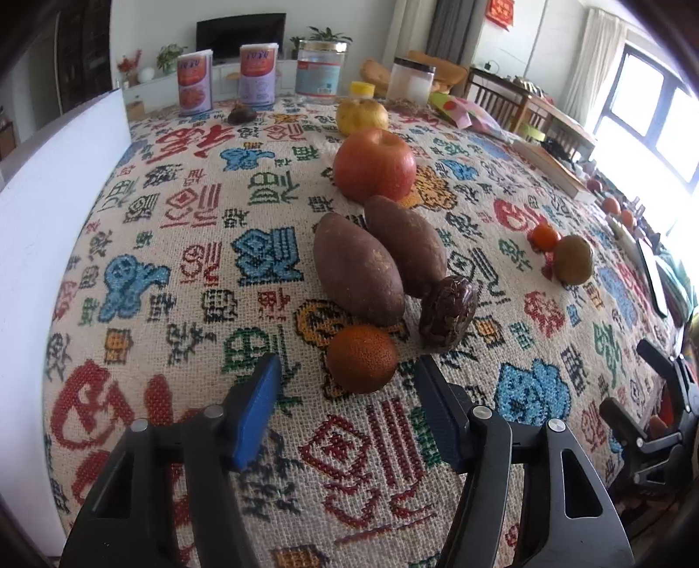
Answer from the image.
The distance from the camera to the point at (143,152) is 24.8 centimetres.
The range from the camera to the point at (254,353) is 12.8 centimetres.
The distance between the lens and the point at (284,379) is 12.3 centimetres.
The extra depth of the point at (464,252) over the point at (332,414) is 8.4 centimetres.
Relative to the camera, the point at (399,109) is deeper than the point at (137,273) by 29.5 centimetres.
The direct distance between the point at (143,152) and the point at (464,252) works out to 39.8 centimetres.
